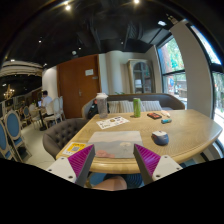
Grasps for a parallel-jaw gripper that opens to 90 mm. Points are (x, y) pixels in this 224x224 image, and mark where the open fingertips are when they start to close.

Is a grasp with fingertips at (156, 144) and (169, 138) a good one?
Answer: Yes

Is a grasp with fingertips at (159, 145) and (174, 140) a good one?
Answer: No

